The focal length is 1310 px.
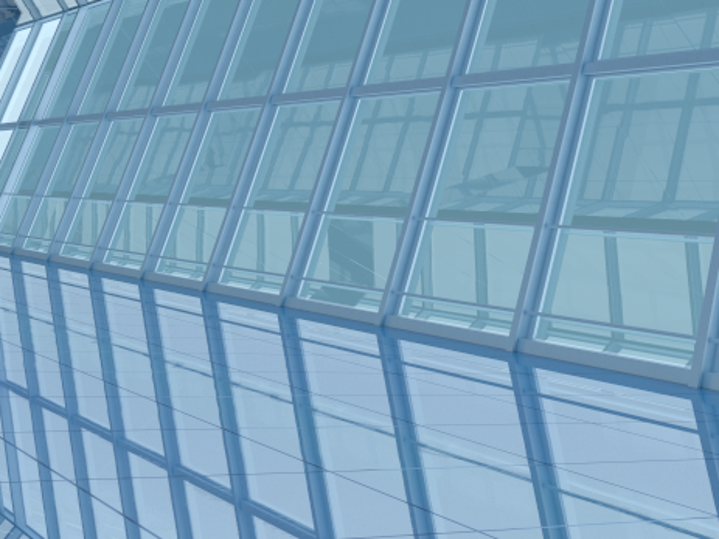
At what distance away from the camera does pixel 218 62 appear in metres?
18.3

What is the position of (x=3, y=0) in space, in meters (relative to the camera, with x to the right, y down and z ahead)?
(-6.07, -4.30, 22.34)

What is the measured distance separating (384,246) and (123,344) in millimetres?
30846

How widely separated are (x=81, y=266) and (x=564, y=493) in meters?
15.5

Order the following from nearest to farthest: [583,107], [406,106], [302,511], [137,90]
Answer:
[302,511], [583,107], [137,90], [406,106]

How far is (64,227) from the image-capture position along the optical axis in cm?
2159

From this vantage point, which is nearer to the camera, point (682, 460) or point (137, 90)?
point (682, 460)

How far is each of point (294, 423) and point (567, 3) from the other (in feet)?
139

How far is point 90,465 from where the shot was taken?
5.29m

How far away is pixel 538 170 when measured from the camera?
45.5 m

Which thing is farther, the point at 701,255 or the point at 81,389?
the point at 701,255

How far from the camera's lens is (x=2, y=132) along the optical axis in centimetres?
2544

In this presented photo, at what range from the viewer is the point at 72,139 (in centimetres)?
3977

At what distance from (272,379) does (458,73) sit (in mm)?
5681

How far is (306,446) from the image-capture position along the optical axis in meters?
6.02

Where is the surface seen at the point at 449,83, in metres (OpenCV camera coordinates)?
(0.88, -1.71, 13.07)

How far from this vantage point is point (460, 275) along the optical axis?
42.8m

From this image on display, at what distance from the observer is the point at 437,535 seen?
4.57 meters

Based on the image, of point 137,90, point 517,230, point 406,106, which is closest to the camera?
point 137,90

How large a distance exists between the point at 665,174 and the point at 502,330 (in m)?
9.68

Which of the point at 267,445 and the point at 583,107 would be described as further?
the point at 583,107

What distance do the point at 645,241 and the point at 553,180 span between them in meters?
38.5

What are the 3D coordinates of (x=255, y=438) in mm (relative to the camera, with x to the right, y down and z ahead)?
(-437, 654, 6126)
